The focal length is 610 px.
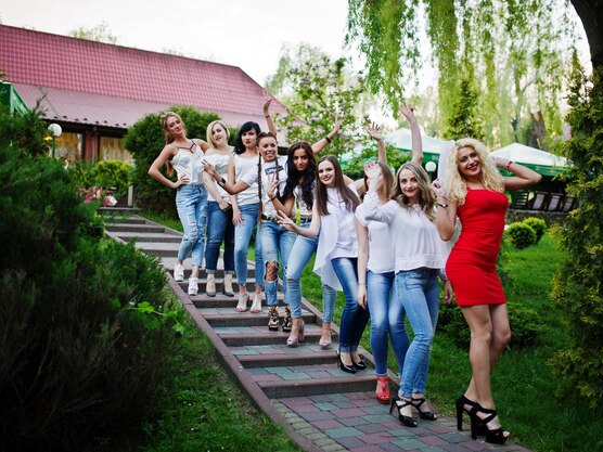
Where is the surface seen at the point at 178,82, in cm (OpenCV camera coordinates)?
(-504, -586, 2492)

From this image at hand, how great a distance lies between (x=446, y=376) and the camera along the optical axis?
6.16 m

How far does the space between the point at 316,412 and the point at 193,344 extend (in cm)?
144

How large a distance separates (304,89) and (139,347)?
9.04 m

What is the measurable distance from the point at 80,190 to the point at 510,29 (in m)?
7.98

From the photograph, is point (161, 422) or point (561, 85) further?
point (561, 85)

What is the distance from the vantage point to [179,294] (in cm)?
734

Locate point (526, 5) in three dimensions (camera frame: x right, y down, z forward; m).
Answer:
(3.62, -3.54, 9.77)

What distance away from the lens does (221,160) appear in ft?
24.1

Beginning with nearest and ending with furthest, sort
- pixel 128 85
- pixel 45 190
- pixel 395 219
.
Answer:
pixel 45 190
pixel 395 219
pixel 128 85

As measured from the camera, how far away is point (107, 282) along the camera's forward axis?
11.7ft

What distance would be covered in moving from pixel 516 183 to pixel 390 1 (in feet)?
17.5

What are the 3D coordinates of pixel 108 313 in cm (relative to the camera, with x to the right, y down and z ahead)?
(-110, 50, 348)

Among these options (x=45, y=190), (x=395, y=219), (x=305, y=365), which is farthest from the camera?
(x=305, y=365)

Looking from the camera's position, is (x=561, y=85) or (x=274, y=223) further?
(x=561, y=85)

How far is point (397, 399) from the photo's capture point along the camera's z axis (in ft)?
16.4

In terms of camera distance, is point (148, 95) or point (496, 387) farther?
point (148, 95)

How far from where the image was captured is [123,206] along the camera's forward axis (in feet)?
57.7

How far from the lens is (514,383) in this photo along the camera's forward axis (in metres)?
6.08

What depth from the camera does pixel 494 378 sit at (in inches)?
242

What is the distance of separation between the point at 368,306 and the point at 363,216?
856 mm

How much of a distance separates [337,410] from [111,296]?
2.49m

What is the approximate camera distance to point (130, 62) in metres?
24.8
